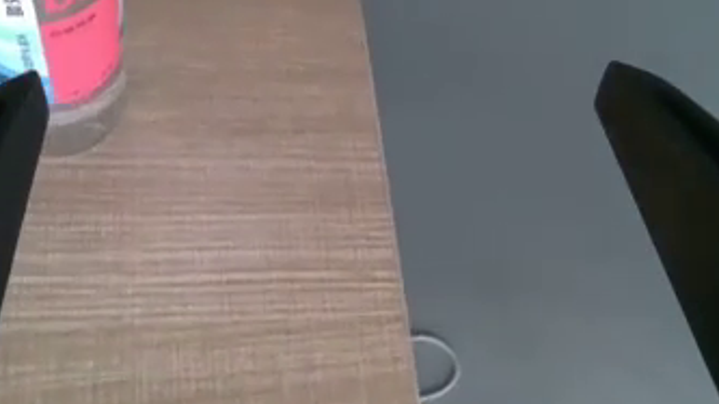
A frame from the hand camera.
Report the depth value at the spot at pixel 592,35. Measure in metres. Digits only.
1.37

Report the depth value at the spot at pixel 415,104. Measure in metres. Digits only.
1.23

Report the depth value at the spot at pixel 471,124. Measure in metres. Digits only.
1.24

